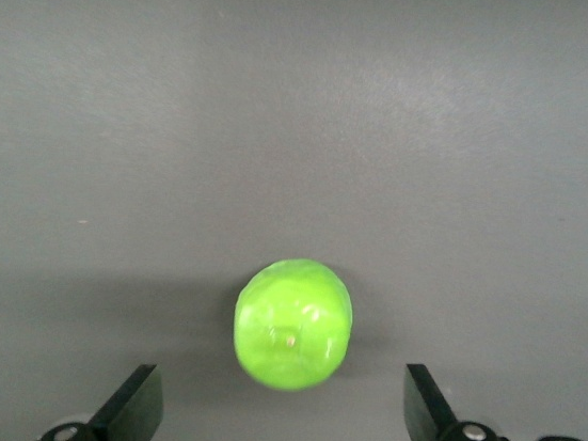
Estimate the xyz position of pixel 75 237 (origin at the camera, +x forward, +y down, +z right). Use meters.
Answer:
(0.298, 0.012, -0.157)

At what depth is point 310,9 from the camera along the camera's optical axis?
0.28 meters

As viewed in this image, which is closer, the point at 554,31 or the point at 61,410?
the point at 554,31

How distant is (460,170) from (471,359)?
137 mm

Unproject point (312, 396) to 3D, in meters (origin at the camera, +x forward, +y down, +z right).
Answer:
(0.299, 0.130, 0.013)

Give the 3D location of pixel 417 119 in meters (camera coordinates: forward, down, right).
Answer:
(0.286, -0.070, 0.086)

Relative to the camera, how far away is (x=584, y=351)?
29.1 centimetres

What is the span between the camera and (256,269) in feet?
0.97

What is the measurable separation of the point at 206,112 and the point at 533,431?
332 millimetres

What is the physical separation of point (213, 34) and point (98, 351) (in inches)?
9.51

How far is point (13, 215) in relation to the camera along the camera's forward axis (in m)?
0.30

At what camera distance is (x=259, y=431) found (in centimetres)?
30.2

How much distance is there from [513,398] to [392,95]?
23.7 centimetres

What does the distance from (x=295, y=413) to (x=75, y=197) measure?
224 millimetres

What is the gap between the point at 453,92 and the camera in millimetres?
284

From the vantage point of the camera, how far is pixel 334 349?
23.4 cm

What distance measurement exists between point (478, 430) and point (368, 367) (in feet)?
0.67

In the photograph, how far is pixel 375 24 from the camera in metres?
0.28

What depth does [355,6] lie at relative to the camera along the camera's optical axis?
0.928 ft
